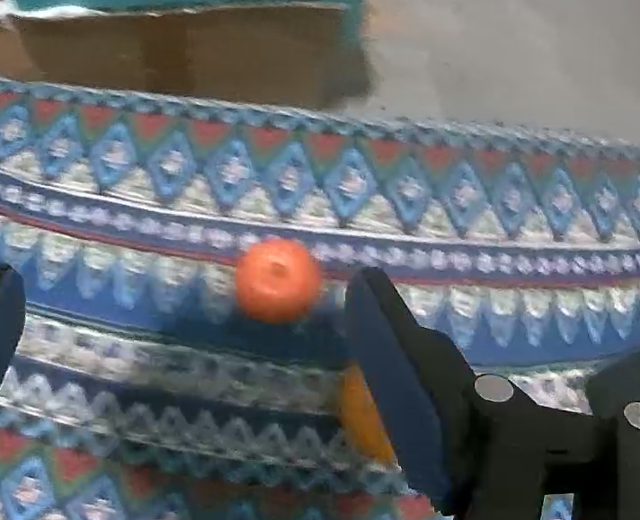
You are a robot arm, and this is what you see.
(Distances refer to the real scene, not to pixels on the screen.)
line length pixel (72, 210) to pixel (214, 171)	8.8 cm
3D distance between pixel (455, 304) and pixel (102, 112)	24.7 cm
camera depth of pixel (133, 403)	27.7 cm
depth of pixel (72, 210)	30.3 cm
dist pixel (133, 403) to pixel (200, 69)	39.0 cm
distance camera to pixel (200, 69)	54.8 cm
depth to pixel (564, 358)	32.1 cm
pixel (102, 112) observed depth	31.8 cm
